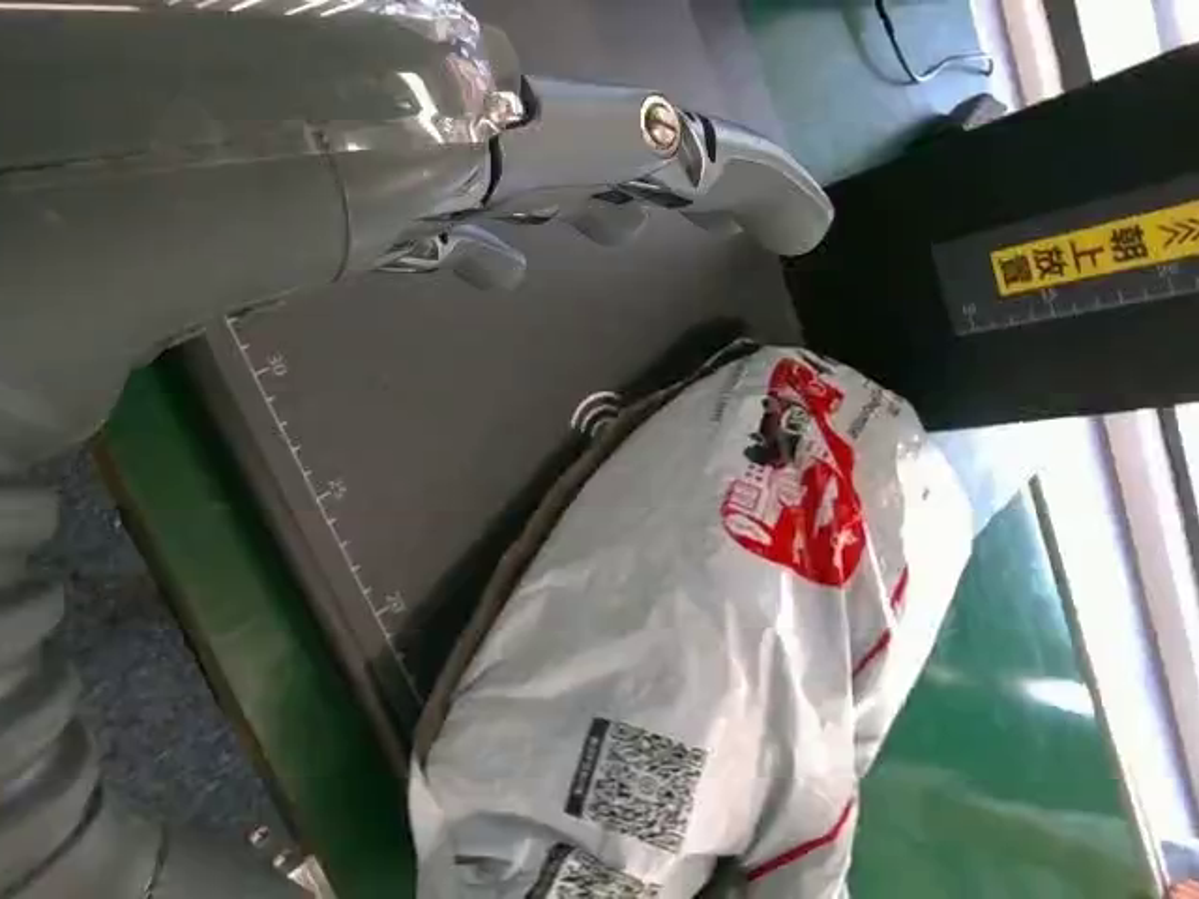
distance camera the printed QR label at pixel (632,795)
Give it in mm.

260 mm

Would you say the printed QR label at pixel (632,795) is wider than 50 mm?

no

